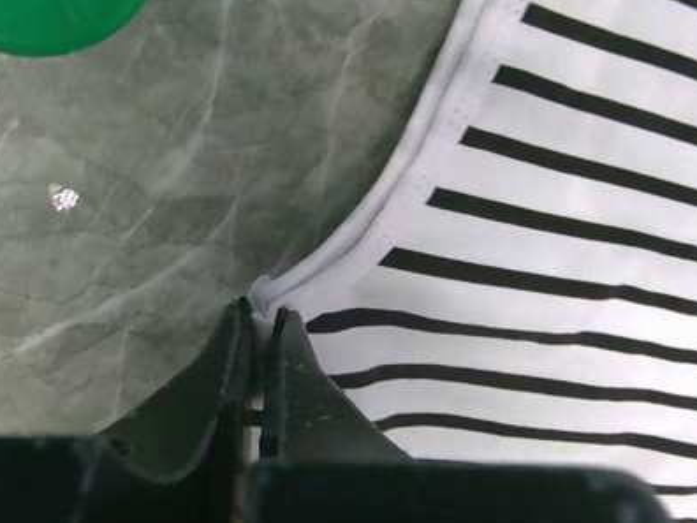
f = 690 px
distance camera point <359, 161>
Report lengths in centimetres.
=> The depth is 18.6 cm.
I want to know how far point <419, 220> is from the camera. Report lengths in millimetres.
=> 194 mm from the camera.
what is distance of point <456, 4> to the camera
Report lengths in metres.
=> 0.180 m.
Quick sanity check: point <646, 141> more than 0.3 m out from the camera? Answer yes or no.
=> No.
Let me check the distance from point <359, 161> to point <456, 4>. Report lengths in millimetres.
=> They're about 48 mm apart.
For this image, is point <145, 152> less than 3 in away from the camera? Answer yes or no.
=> No.
